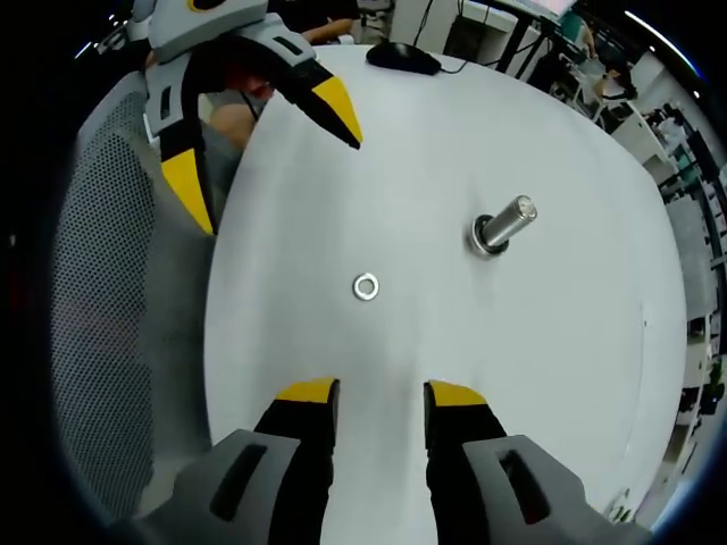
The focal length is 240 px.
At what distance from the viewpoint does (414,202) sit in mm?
196

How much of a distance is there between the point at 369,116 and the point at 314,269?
17.9cm

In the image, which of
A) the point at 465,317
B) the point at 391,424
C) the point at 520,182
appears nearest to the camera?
the point at 391,424

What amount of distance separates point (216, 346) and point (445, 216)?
0.219 meters

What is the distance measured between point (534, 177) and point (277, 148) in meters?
0.286

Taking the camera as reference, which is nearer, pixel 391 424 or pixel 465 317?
pixel 391 424

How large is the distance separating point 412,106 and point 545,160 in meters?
0.189

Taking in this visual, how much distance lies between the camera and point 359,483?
13.8cm

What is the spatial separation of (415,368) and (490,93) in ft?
1.294

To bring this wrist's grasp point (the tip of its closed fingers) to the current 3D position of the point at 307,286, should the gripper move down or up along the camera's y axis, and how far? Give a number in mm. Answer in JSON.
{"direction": "up", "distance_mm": 55}

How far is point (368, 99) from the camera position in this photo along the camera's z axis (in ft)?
0.751

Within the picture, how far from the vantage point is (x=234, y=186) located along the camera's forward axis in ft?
0.625

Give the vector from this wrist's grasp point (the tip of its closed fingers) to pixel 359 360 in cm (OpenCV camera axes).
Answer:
(-1.3, -0.3, 3.8)

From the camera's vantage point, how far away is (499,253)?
0.171 metres

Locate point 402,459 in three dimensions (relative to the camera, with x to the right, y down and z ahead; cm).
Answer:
(2.4, 14.0, 14.6)

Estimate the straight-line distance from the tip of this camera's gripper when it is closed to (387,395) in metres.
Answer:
0.041

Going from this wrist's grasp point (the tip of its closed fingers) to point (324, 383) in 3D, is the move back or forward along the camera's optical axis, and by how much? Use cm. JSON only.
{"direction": "back", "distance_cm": 2.5}

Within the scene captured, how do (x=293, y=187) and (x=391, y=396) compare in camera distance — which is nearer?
(x=391, y=396)

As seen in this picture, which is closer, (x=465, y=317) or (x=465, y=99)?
(x=465, y=317)

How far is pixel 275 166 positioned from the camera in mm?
197

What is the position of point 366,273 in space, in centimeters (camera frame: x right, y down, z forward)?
(-0.4, -0.3, 17.9)

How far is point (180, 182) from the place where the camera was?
8.4cm

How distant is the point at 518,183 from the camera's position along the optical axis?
0.701ft

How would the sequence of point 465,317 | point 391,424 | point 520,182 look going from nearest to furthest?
point 391,424 → point 465,317 → point 520,182

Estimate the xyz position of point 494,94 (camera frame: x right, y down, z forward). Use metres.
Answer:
(0.193, -0.287, 0.260)

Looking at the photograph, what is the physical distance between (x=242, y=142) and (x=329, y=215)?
15.3 centimetres

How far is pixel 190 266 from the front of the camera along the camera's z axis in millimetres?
164
